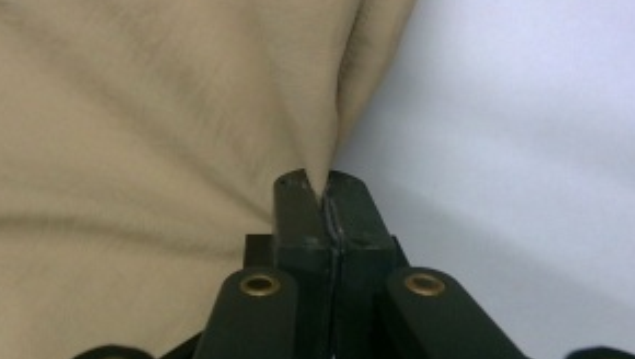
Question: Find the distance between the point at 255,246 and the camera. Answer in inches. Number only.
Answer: 3.5

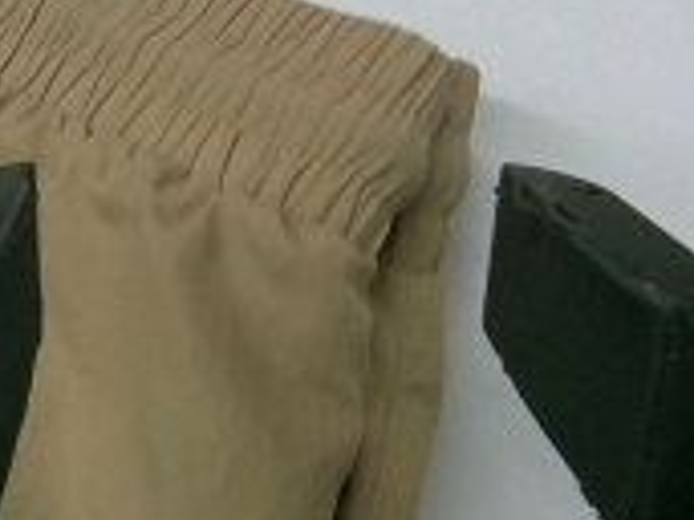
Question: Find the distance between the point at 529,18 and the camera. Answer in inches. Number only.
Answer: 9.3

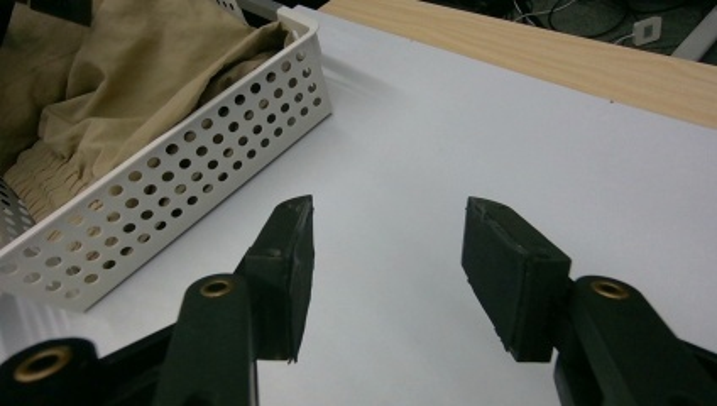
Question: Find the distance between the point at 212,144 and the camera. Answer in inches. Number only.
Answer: 10.8

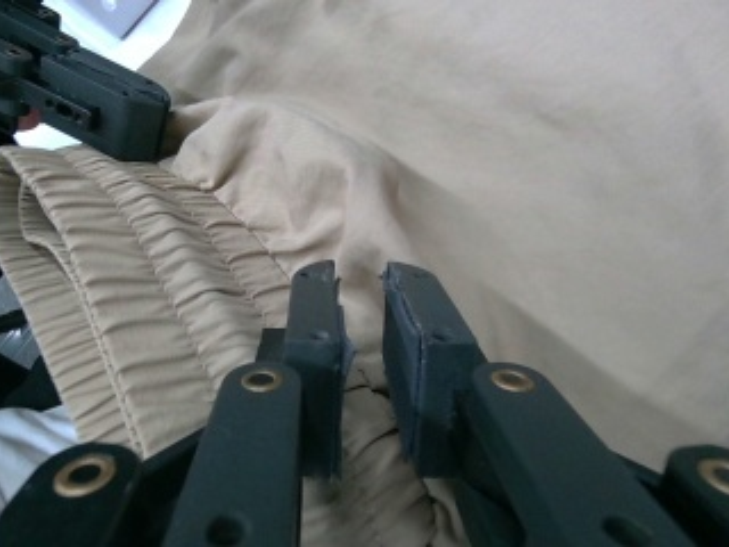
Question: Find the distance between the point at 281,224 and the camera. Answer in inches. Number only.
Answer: 6.4

